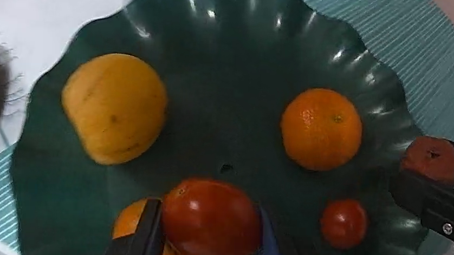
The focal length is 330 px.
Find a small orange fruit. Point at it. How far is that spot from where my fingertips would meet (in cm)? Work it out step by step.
Where the fingertips would meet: at (205, 213), depth ≈ 13.1 cm
Small orange fruit: at (320, 124), depth ≈ 16.2 cm
Forward = object depth - fingertip depth = 16.2 - 13.1 = 3.1 cm
Right of the fingertips ≈ 5.8 cm
Down from the fingertips ≈ -3.6 cm
Total distance = sqrt(forward^2 + right^2 + down^2) = sqrt(3.1^2 + 5.8^2 + (-3.6)^2) = 7.5 cm
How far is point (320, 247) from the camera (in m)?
0.17
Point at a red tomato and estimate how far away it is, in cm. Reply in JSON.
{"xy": [212, 222], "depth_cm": 10.6}
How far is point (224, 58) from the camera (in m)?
0.21
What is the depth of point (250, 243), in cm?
11.3
